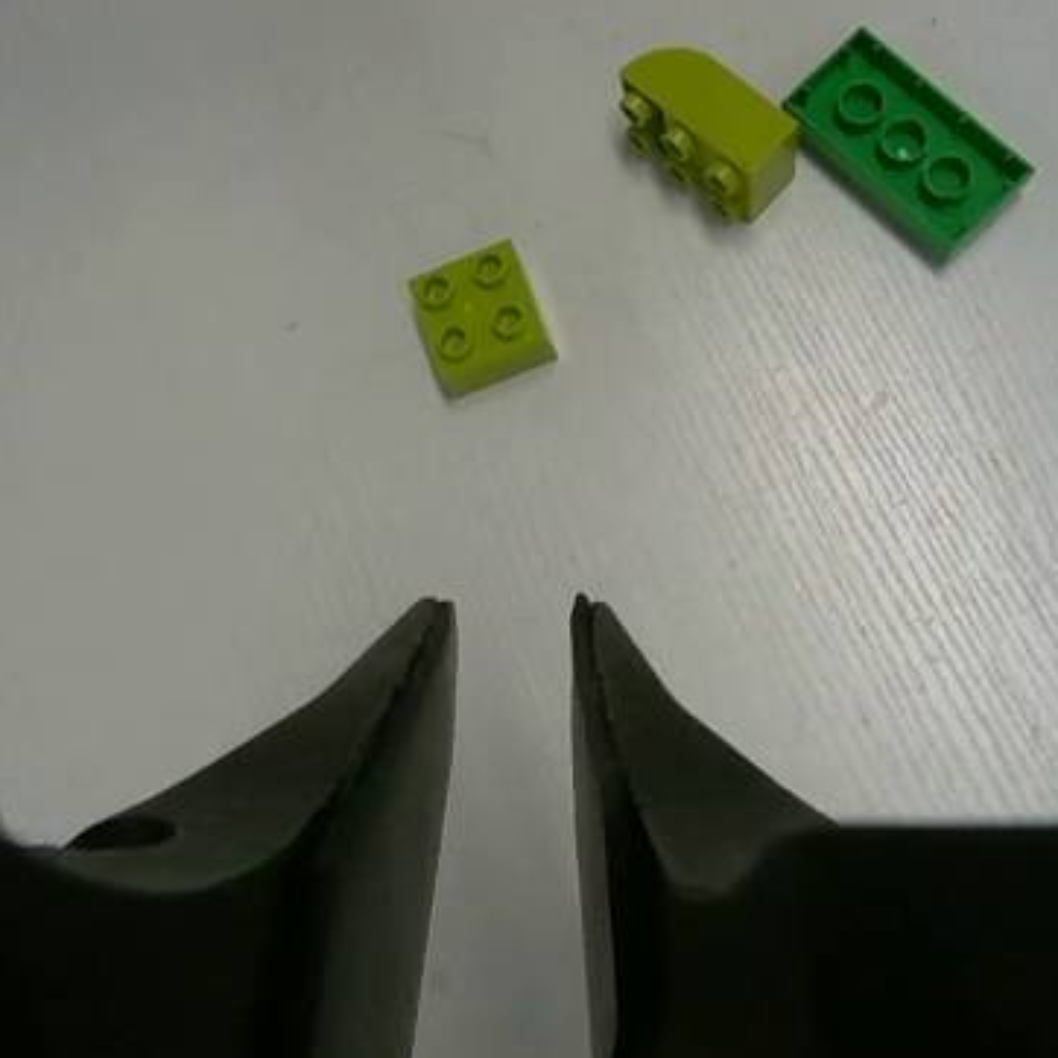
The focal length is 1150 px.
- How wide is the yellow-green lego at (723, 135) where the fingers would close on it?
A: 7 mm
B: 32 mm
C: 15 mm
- B
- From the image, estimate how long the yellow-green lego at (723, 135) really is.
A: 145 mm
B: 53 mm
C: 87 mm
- B
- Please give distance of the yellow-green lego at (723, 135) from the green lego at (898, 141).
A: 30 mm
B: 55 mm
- B
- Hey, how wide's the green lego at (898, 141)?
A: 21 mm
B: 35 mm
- B
